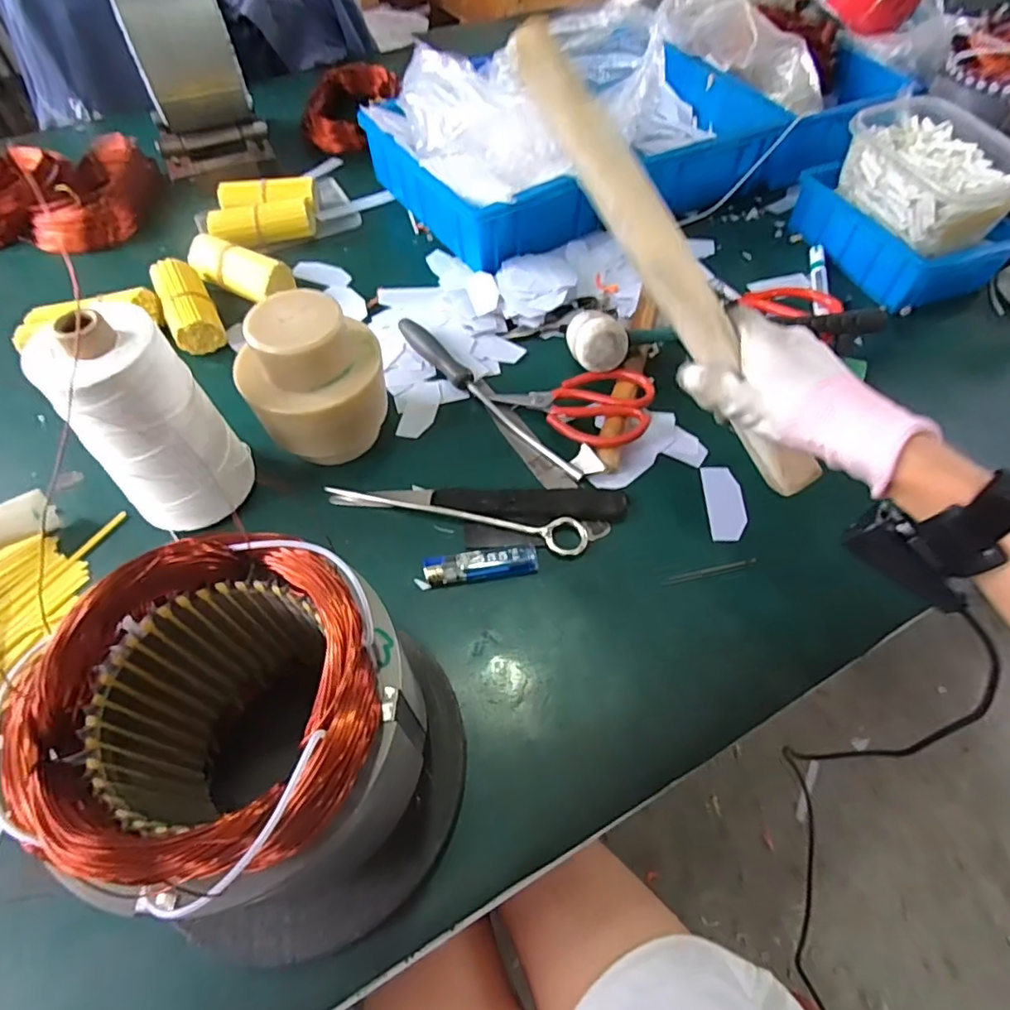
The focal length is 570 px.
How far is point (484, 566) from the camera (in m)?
0.435
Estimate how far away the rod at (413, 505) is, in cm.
46.4
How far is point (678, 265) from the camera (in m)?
0.351
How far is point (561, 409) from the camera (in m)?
0.493
